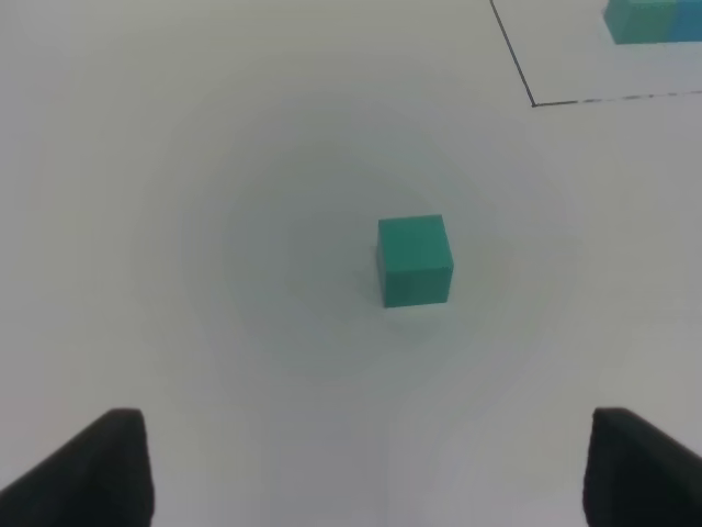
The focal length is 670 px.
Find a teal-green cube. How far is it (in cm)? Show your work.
Location: (416, 260)
Endpoints: (412, 216), (419, 304)
Apparent size = √((419 − 412)² + (304 − 216)²) = 88 px
Actual size ≈ 5.6 cm
Depth = focal length × actual size / apparent size = 670 × 5.6 / 88 = 42.6 cm
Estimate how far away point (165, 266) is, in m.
0.444
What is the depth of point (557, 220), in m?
0.465
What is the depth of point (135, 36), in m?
0.585
